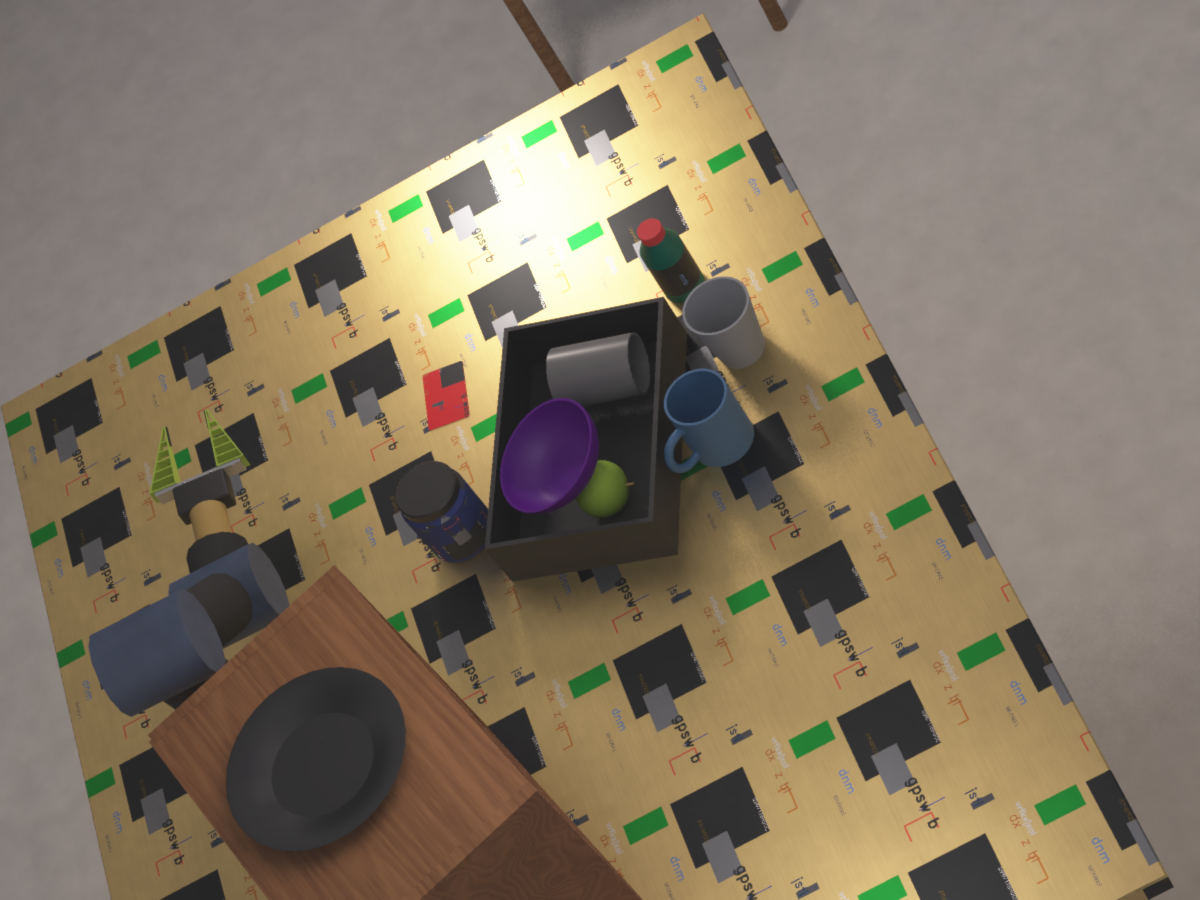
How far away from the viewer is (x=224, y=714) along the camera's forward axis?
2539 millimetres

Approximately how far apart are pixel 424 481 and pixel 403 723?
1.802 ft

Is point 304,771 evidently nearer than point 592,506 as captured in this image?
Yes

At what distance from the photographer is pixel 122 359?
337.6cm

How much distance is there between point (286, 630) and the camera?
2.564 m

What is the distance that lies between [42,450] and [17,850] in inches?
42.72

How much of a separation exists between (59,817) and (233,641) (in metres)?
1.389

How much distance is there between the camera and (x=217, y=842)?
2908 mm

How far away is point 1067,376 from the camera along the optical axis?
12.758 feet

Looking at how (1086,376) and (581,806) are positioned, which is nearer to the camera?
(581,806)

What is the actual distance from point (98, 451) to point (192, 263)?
4.912 feet

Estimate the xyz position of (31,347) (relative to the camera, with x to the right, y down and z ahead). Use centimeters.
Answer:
(-104.8, -18.9, 480.7)

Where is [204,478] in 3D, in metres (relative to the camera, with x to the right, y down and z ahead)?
(-0.461, 0.033, 3.037)

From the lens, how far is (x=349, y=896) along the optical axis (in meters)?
2.370

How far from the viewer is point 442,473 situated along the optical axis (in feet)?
9.595

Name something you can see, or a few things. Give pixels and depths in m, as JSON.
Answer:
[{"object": "plate", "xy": [315, 759], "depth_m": 2.462}, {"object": "bowl", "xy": [549, 457], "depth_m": 2.936}]

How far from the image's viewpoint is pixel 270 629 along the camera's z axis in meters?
2.572

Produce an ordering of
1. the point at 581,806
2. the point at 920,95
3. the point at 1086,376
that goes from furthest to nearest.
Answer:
the point at 920,95, the point at 1086,376, the point at 581,806
